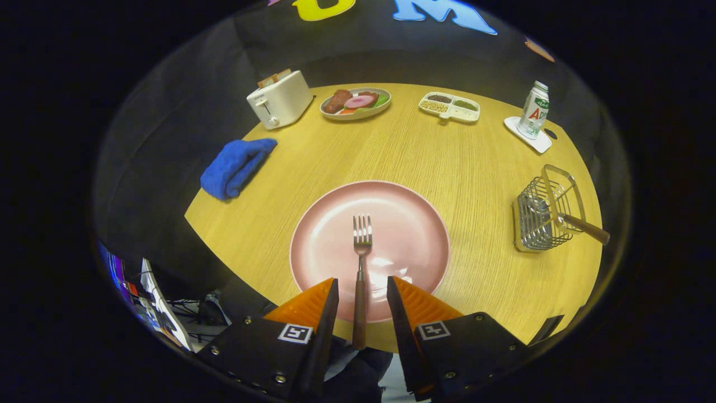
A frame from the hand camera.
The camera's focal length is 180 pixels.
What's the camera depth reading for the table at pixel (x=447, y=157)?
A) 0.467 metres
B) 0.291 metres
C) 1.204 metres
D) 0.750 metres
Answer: B
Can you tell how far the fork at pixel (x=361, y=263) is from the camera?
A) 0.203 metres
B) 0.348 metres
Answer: A
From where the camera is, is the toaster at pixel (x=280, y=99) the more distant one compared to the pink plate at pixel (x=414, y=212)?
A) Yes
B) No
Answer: A
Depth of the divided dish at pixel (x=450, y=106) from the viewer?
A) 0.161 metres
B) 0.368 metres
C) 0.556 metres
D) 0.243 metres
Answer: B
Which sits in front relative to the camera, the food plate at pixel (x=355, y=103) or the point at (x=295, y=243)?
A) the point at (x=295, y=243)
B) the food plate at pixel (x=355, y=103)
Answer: A
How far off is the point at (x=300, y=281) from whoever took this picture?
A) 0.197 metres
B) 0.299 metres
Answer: A
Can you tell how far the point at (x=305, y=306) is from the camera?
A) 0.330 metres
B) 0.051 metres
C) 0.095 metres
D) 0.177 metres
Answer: C
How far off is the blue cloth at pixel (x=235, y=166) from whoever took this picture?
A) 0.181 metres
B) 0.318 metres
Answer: B
